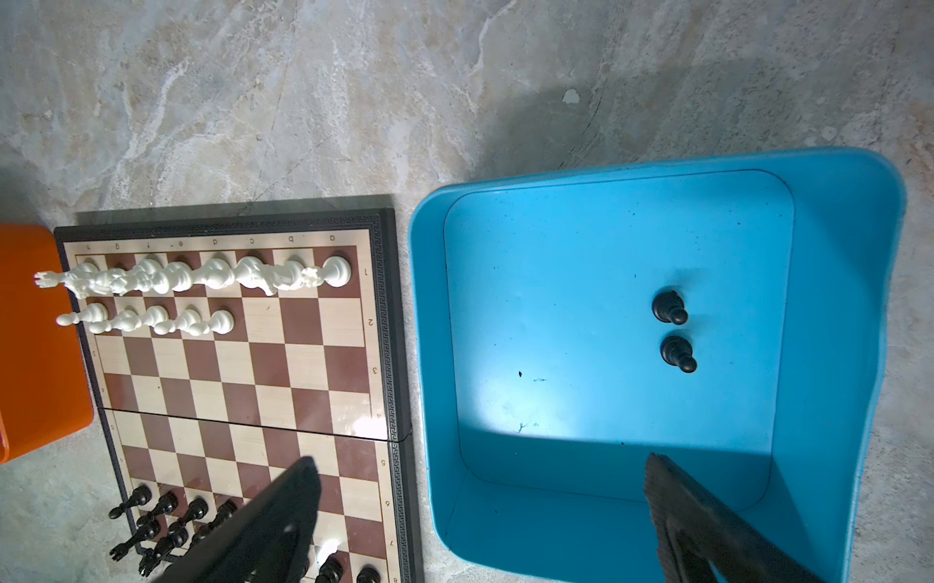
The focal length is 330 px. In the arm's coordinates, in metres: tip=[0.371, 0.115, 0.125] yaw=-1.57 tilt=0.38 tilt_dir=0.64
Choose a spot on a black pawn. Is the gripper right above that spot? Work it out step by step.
Black pawn: pixel (141, 494)
Where the gripper would land: (519, 341)
Offset right in the picture: about -0.326 m
Offset up in the picture: about -0.151 m
Picture right, in the arm's axes = (cos(yaw), sin(yaw)) = (cos(-1.57), sin(-1.57)) = (0.001, -1.000)
Picture up, in the arm's axes = (-sin(yaw), cos(yaw)) = (1.000, 0.001)
Move = offset right * picture right + offset up * picture up = -0.326 * (0.001, -1.000) + (-0.151) * (1.000, 0.001) = (-0.151, 0.326) m
Target = tip + move = (0.371, 0.115) + (-0.151, 0.326) = (0.220, 0.441) m
Length of the move = sqrt((-0.151)^2 + 0.326^2) = 0.359 m
Lined up (within 0.02 m)? 0.359 >= 0.02, so no
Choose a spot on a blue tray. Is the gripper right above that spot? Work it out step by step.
Blue tray: pixel (546, 260)
Where the gripper would land: (519, 341)
Offset right in the picture: about 0.015 m
Offset up in the picture: about 0.048 m
Picture right, in the arm's axes = (cos(yaw), sin(yaw)) = (cos(-1.57), sin(-1.57)) = (0.001, -1.000)
Picture up, in the arm's axes = (-sin(yaw), cos(yaw)) = (1.000, 0.001)
Move = offset right * picture right + offset up * picture up = 0.015 * (0.001, -1.000) + 0.048 * (1.000, 0.001) = (0.048, -0.015) m
Target = tip + move = (0.371, 0.115) + (0.048, -0.015) = (0.419, 0.100) m
Length of the move = sqrt(0.048^2 + (-0.015)^2) = 0.050 m
Lined up (within 0.02 m)? 0.050 >= 0.02, so no
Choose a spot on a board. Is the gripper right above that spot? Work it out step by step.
Board: pixel (215, 407)
Where the gripper would land: (519, 341)
Offset right in the picture: about -0.234 m
Offset up in the picture: about -0.065 m
Picture right, in the arm's axes = (cos(yaw), sin(yaw)) = (cos(-1.57), sin(-1.57)) = (0.001, -1.000)
Picture up, in the arm's axes = (-sin(yaw), cos(yaw)) = (1.000, 0.001)
Move = offset right * picture right + offset up * picture up = -0.234 * (0.001, -1.000) + (-0.065) * (1.000, 0.001) = (-0.065, 0.234) m
Target = tip + move = (0.371, 0.115) + (-0.065, 0.234) = (0.306, 0.349) m
Length of the move = sqrt((-0.065)^2 + 0.234^2) = 0.243 m
Lined up (within 0.02 m)? 0.243 >= 0.02, so no
